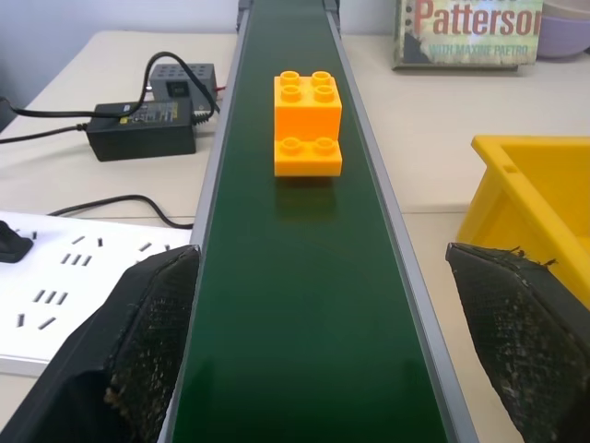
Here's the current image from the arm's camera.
Which is nearest the camera out of the block @ (x=309, y=125) and point (x=377, y=300)?
Answer: Point (x=377, y=300)
what is distance of point (x=304, y=14) to the camera
A rough figure will do.
Answer: 41 cm
What distance is there between the block @ (x=309, y=125) and point (x=372, y=287)? A rough figure will do.
Answer: 8 cm
depth of point (x=158, y=255)
A rough figure will do.
Answer: 9 cm
Point (x=372, y=287) — depth? A rough figure will do.
Answer: 14 cm
I need to know: is point (x=501, y=52) nearer the camera than point (x=562, y=266) is? Write 1 for yes and 0 for no.
Answer: 0
Estimate the camera's range to point (x=431, y=384). A rough figure will do.
Answer: 12 cm
Calculate the distance from point (x=562, y=266) to point (x=501, y=52). A rough figure will do.
Answer: 42 cm
